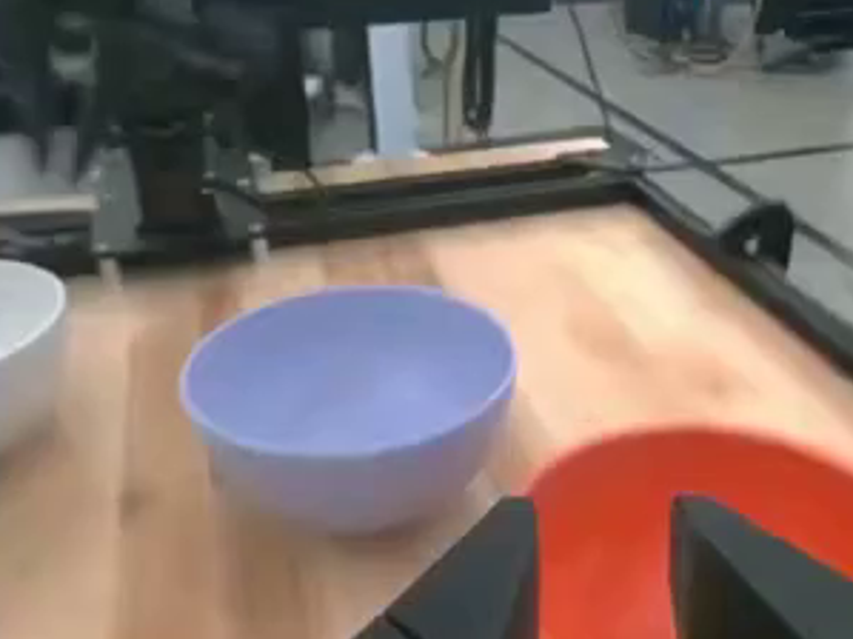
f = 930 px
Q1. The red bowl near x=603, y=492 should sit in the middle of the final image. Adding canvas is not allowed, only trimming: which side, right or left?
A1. left

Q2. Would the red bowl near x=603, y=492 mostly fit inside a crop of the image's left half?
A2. no

